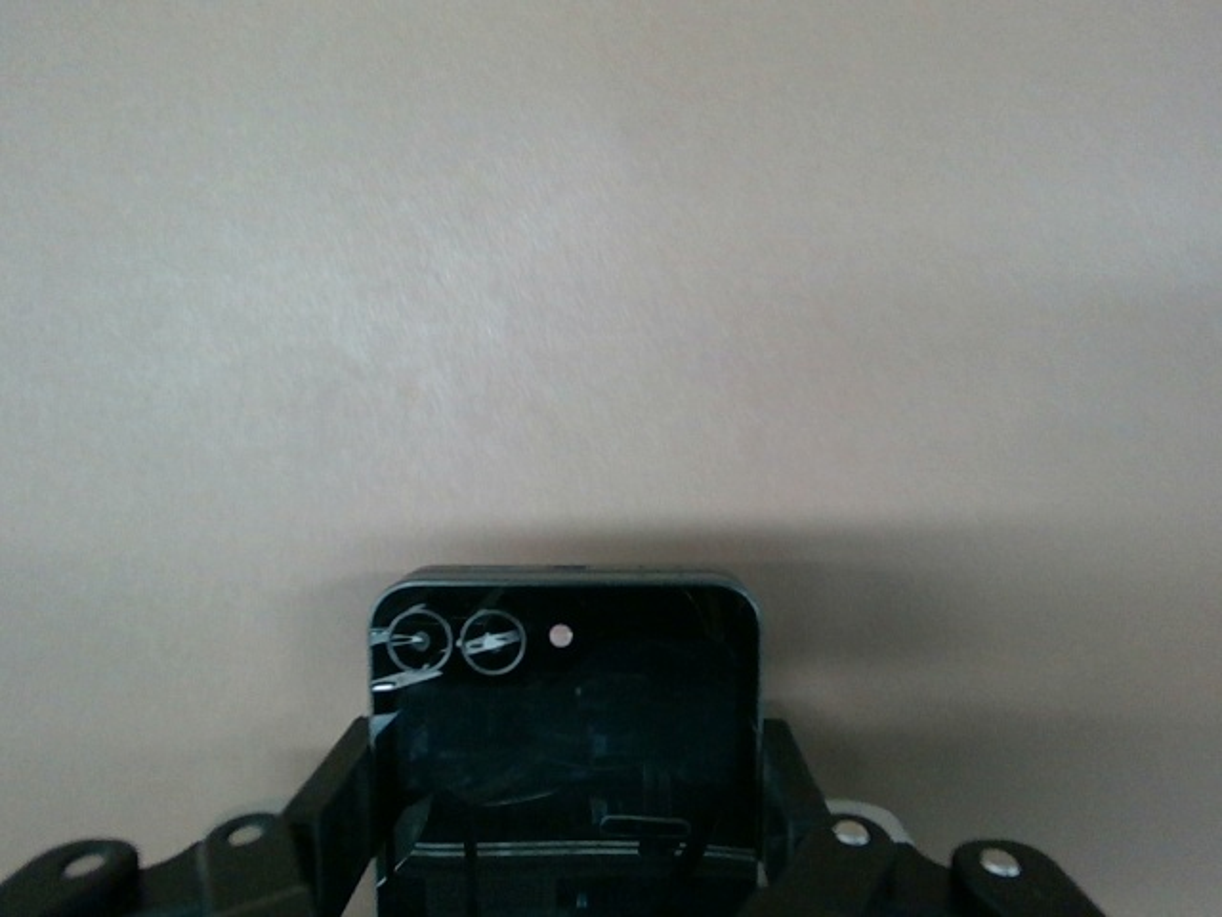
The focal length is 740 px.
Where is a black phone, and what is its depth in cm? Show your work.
Location: (566, 721)
Edge pixels: (373, 742), (758, 742)
Apparent size = 758 − 373 = 385 px
Real size ≈ 6.8 cm
Depth = focal length × real size ÷ apparent size = 740 × 6.8 ÷ 385 = 13.1 cm
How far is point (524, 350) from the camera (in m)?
0.17
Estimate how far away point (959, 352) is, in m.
0.17
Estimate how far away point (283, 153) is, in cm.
16.6
